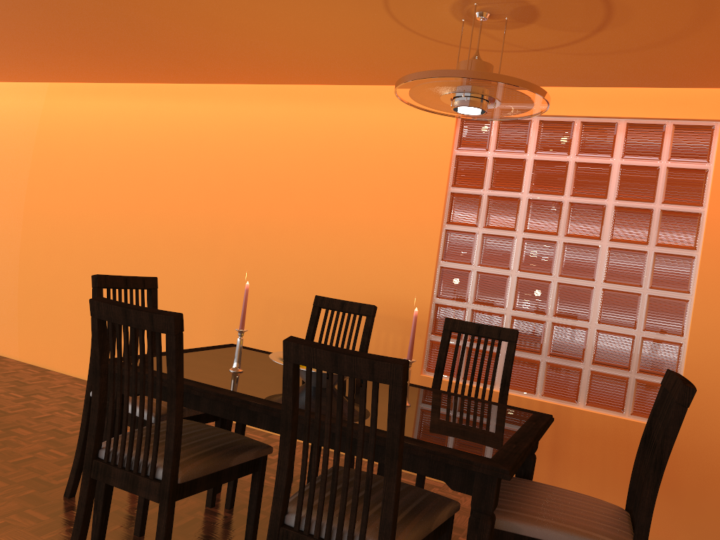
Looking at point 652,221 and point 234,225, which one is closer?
point 652,221

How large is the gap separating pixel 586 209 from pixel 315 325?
1.26 meters

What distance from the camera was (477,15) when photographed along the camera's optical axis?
175 cm

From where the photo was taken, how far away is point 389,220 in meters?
3.04

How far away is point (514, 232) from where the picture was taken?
280cm

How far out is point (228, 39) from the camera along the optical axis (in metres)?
2.29

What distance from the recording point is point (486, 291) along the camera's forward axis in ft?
9.34

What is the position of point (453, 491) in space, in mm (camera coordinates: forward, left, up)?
(2793, -420, -994)

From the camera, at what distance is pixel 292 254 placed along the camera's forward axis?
10.7 feet

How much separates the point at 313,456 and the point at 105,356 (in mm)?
640

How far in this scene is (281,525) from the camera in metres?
1.39

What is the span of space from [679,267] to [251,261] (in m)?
2.06

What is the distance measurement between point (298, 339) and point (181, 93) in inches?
107

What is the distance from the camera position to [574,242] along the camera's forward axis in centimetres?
269

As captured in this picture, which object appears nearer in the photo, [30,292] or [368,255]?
[368,255]

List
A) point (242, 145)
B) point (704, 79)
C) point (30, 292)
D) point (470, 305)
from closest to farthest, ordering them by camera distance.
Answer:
1. point (704, 79)
2. point (470, 305)
3. point (242, 145)
4. point (30, 292)

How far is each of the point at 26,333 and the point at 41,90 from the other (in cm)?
161

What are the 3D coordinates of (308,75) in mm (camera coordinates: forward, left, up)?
(2627, 218, 819)

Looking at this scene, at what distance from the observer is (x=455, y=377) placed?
9.48 ft

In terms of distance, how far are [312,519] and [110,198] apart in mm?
2999

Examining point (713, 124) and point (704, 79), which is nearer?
point (704, 79)

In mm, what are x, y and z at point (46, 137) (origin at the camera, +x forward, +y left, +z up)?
(4079, 2054, 867)

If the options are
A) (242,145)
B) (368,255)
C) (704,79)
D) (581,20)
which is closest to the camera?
(581,20)
